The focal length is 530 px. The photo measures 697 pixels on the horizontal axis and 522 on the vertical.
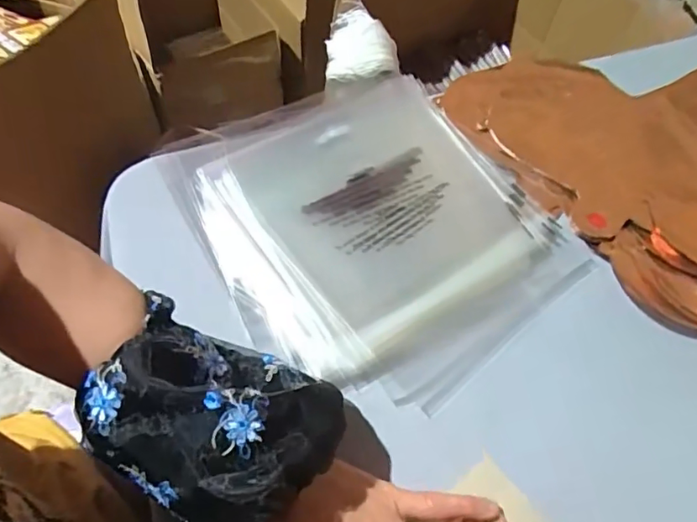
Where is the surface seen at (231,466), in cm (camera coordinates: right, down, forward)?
(-6.1, 10.7, 27.7)

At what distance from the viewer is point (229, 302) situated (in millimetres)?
410

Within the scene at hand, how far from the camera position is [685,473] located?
375mm

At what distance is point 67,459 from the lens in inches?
16.17

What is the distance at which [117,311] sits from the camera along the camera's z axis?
31.3cm

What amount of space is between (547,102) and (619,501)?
36.3 centimetres

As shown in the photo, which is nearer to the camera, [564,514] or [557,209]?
[564,514]

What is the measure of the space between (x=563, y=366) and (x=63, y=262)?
1.145ft

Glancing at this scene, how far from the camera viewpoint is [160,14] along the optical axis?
1319 mm

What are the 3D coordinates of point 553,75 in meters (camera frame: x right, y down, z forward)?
(0.211, -0.191, 0.547)

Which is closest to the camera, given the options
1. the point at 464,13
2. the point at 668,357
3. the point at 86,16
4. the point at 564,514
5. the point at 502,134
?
the point at 564,514

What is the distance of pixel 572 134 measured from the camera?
51.1 cm

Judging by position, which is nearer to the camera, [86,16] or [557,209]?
[557,209]

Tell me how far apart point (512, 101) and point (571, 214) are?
0.136 m

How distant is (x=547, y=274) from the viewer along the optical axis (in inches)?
17.26

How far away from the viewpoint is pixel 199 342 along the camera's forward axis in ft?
1.057

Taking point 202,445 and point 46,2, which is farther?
point 46,2

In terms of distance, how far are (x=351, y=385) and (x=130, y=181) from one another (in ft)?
0.868

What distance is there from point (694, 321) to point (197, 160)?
434 mm

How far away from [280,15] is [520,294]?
1077 millimetres

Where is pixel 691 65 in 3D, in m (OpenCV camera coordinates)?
(0.365, -0.209, 0.567)

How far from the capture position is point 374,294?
41.3 centimetres

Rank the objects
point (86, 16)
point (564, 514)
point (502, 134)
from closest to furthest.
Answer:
point (564, 514) < point (502, 134) < point (86, 16)
